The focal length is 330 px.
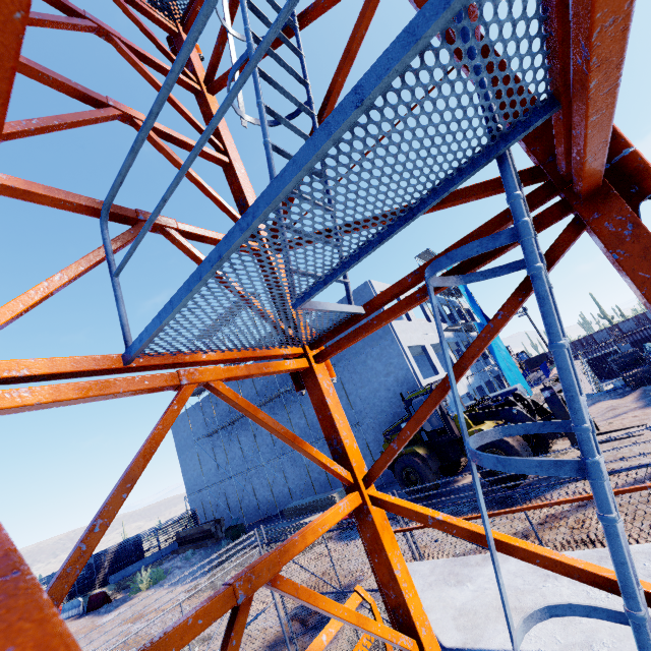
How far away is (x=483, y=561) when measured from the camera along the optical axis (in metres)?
3.38

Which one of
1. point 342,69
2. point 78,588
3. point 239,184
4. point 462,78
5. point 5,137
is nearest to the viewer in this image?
point 462,78

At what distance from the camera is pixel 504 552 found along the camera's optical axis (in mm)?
2053

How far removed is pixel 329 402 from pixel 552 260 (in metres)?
1.93

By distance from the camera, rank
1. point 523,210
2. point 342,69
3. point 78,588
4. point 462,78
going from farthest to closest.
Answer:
1. point 78,588
2. point 342,69
3. point 523,210
4. point 462,78

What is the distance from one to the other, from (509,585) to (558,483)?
2.21 meters

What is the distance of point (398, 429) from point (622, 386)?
1544 cm

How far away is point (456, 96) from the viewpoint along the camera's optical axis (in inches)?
41.5

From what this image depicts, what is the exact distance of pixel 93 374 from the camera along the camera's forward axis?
175 centimetres

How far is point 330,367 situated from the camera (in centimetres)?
321

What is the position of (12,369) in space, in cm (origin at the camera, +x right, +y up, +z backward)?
(-141, -20, -147)

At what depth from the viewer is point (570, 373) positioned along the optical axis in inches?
48.3

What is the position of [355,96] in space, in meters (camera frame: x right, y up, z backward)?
(0.08, 0.64, -0.91)

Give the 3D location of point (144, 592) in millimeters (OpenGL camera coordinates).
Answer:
(-10539, -15586, -19000)

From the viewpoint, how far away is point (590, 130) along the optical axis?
1.18m

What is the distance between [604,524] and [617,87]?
1.46 metres

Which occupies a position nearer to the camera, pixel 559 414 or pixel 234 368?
pixel 234 368

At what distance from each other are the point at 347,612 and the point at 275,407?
79.9ft

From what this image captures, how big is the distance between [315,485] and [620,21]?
2538 centimetres

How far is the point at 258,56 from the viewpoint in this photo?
1209 millimetres

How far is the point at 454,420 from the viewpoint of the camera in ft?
43.9

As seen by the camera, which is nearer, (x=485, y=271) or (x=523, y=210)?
(x=523, y=210)
